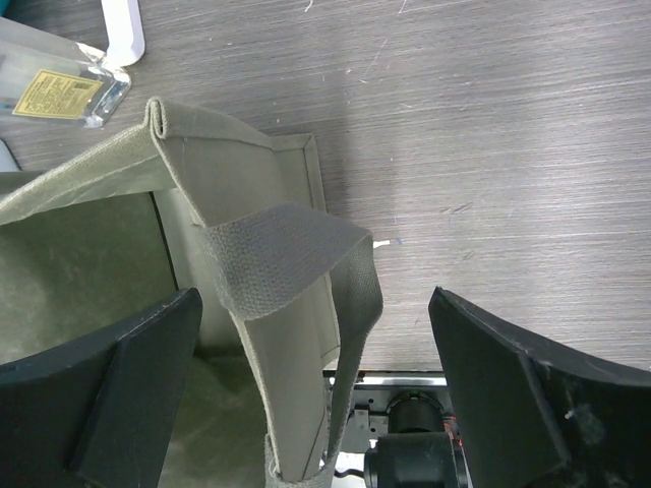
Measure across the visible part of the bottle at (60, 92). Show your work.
Physical size ≈ 7.5 cm
Edge pixels: (58, 122), (66, 40)
Apparent size = sqrt((66 - 58)^2 + (122 - 40)^2) = 82 px
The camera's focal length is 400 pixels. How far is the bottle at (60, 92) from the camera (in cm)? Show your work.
Depth = focal length * physical size / apparent size = 400 * 7.5 / 82 = 36.6 cm
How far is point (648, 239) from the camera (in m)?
0.384
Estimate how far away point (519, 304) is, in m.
0.422
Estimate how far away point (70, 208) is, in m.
0.334
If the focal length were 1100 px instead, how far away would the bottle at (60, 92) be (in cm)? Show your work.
Depth = focal length * physical size / apparent size = 1100 * 7.5 / 82 = 100.6 cm
